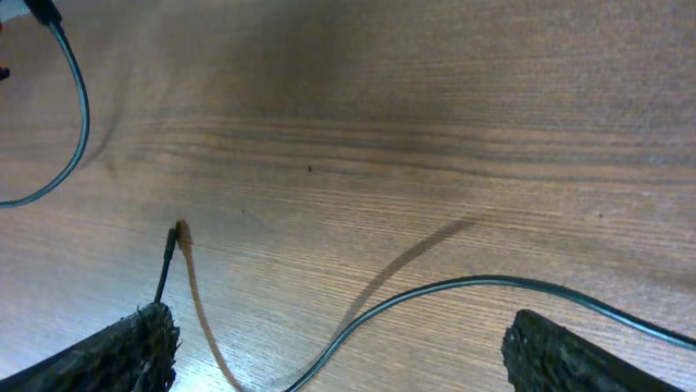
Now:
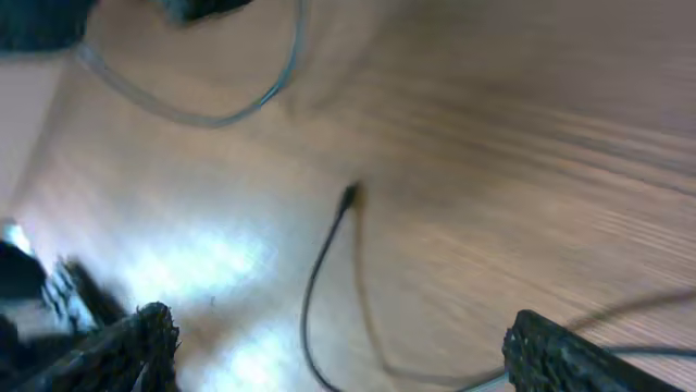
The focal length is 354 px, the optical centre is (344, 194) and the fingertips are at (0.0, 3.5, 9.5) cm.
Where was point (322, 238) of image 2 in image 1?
[157, 284]
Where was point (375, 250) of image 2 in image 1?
[207, 282]
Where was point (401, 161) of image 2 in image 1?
[212, 193]
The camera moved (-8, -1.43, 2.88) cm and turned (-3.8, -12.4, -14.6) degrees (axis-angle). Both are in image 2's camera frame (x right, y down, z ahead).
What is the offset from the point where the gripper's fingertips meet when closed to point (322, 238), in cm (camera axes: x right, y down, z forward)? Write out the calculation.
In image 1: (157, 284)
Lens distortion: small
With the camera's turn undone = (157, 284) rotated by (3.8, 12.4, 14.6) degrees = (235, 217)
Disparity in x = 235 - 322 = -87 px
Pixels from centre = 235 - 344 = -109 px
Depth = (focal length * move right - pixels from centre * move ahead) / disparity = (354 * (-8) - (-109) * 2.88) / (-87) = (-2832 - (-313.92)) / (-87) = -2518.08 / (-87) = 28.9 cm
Right of the camera = (x - centre x) * depth / focal length = (322 - 344) * 28.9 / 354 = -1.8 cm
Down from the camera = (y - centre y) * depth / focal length = (238 - 194) * 28.9 / 354 = 3.6 cm
Offset = (right, down, depth) - fingertips = (-1.8, 3.6, 28.9) - (0.0, 3.5, 9.5) = (-1.8, 0.1, 19.4) cm
Would the fingertips close on that exact spot? no
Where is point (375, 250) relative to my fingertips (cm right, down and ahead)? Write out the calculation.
In image 1: (207, 282)
Lens distortion: small
With the camera's turn undone = (207, 282) rotated by (3.8, 12.4, 14.6) degrees = (276, 228)
Disparity in x = 276 - 375 = -99 px
Pixels from centre = 276 - 344 = -68 px
Depth = (focal length * move right - pixels from centre * move ahead) / disparity = (354 * (-8) - (-68) * 2.88) / (-99) = (-2832 - (-195.84)) / (-99) = -2636.16 / (-99) = 26.6 cm
Right of the camera = (x - centre x) * depth / focal length = (375 - 344) * 26.6 / 354 = 2.3 cm
Down from the camera = (y - centre y) * depth / focal length = (250 - 194) * 26.6 / 354 = 4.2 cm
Offset = (right, down, depth) - fingertips = (2.3, 4.2, 26.6) - (0.0, 3.5, 9.5) = (2.3, 0.7, 17.1) cm
Would the fingertips close on that exact spot? no
